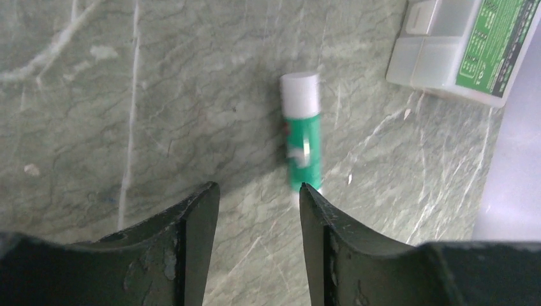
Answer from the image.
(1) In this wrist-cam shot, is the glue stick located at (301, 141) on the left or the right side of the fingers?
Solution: right
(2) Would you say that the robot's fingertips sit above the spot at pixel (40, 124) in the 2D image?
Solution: no
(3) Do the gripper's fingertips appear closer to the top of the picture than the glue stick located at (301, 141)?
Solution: no
